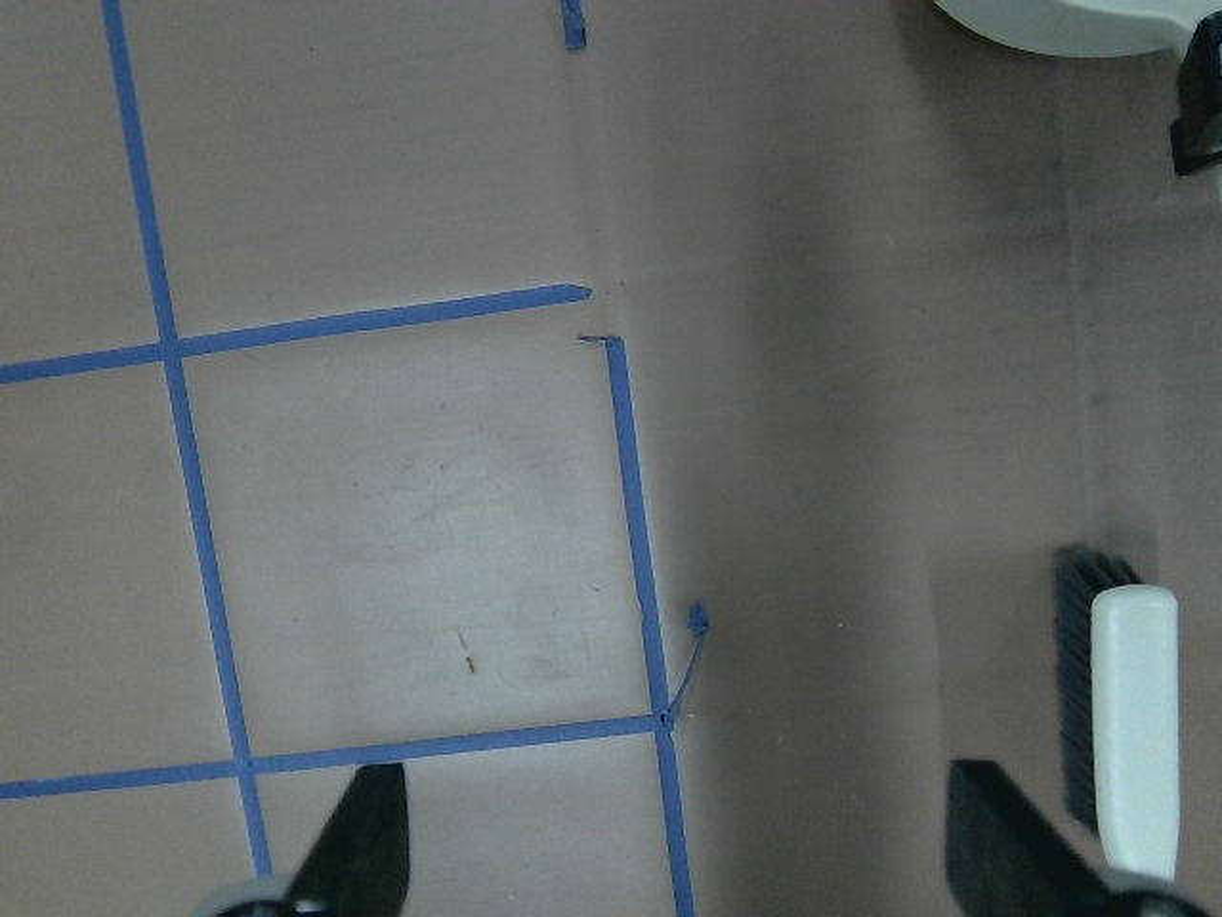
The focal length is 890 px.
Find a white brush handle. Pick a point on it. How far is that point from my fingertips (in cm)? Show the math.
Where the fingertips would meet: pixel (684, 779), depth ≈ 16.0 cm
White brush handle: pixel (1135, 658), depth ≈ 41.9 cm
Forward = object depth − fingertip depth = 41.9 − 16.0 = 25.9 cm
Right of the fingertips ≈ 23.3 cm
Down from the fingertips ≈ 3.5 cm
Total distance = √(forward² + right² + down²) = √(25.9² + 23.3² + 3.5²) = 35.0 cm
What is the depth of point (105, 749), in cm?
50.9
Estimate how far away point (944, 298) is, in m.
0.458
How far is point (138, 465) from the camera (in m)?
0.490
